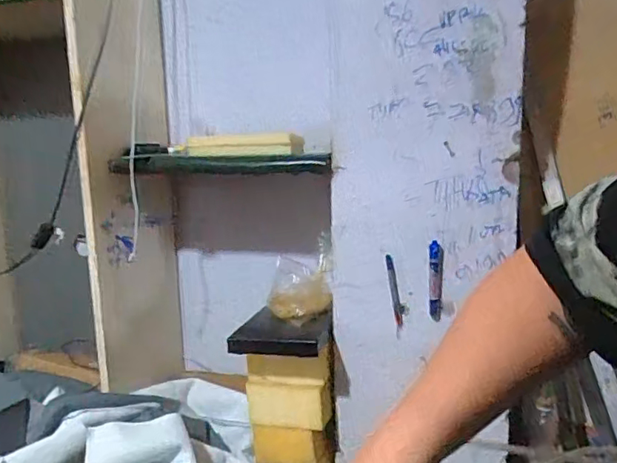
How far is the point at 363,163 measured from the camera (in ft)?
3.06

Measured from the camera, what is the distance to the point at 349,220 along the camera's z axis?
0.96m

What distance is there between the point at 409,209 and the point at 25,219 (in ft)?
3.65

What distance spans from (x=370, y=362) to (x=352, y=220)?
0.888 feet

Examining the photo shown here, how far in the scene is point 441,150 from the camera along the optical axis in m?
0.90

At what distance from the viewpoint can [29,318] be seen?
1585 mm

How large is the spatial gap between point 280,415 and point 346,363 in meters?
0.16

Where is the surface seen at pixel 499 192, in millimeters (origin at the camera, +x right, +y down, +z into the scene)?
(320, -64, 890)

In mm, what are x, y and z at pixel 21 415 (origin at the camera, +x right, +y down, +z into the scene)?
(-529, 339, 992)

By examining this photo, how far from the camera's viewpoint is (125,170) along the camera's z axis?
105.5 centimetres

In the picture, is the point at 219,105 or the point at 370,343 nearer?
the point at 370,343

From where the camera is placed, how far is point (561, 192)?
972 mm

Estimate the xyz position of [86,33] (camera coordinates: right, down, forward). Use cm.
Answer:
(-50.8, -45.2, 124.6)

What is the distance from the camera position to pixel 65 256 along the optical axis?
1.55 meters

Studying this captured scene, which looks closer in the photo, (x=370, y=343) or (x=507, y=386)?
(x=507, y=386)

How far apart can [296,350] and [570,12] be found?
789mm

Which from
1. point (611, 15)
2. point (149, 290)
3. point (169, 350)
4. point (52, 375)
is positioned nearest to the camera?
point (611, 15)

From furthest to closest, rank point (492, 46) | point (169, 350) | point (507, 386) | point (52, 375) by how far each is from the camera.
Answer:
1. point (169, 350)
2. point (52, 375)
3. point (492, 46)
4. point (507, 386)

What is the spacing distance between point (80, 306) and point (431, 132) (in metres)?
1.25

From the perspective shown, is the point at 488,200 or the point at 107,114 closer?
the point at 488,200

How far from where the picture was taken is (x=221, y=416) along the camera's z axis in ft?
3.64

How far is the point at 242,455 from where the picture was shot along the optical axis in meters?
1.05

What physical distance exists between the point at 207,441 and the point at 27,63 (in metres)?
0.86
